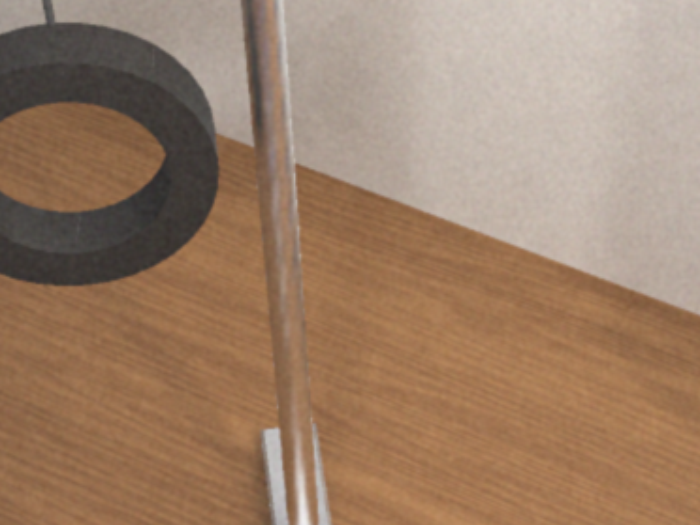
(1) How far back from the lens is the spot at 76,202? No need to be exact. Reply in plain English.
Solution: The scene depth at the spot at 76,202 is 1085 millimeters.
(2) How far back from the lens is the spot at 175,162? No need to be exact. Reply in plain English.
Solution: The scene depth at the spot at 175,162 is 661 millimeters.
(3) How far back from the lens is the spot at 279,222? No need to be exact. Reply in plain English.
Solution: The scene depth at the spot at 279,222 is 713 millimeters.
(4) How far back from the lens is the spot at 134,206? No need to be exact. Reply in plain English.
Solution: The scene depth at the spot at 134,206 is 696 millimeters.
